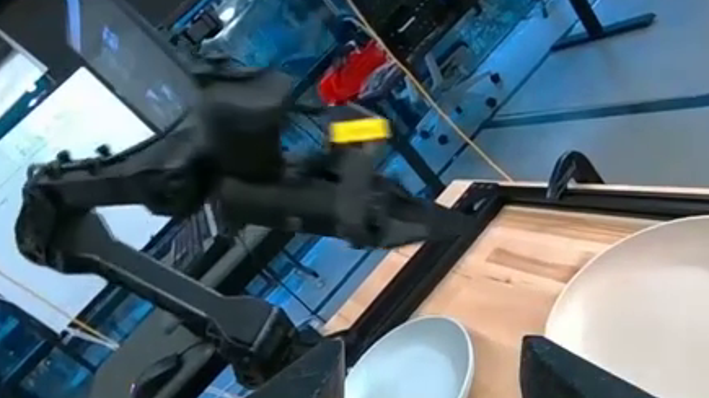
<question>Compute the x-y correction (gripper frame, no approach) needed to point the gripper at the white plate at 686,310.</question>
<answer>right 0.234 m / down 0.125 m</answer>
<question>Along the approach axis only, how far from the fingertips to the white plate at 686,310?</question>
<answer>0.290 m</answer>
